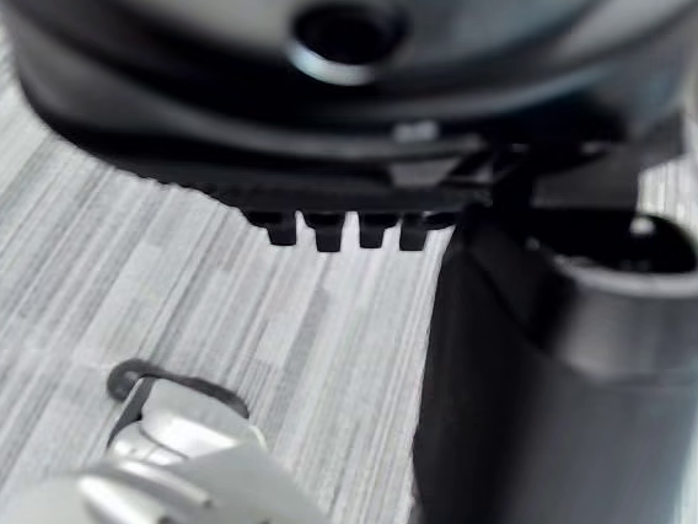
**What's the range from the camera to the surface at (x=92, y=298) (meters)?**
I'd say 0.510 m.

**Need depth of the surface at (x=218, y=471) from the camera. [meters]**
0.193 m.

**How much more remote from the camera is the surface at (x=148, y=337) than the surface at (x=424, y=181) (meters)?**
It's 0.475 m deeper.

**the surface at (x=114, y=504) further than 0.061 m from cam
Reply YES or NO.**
YES

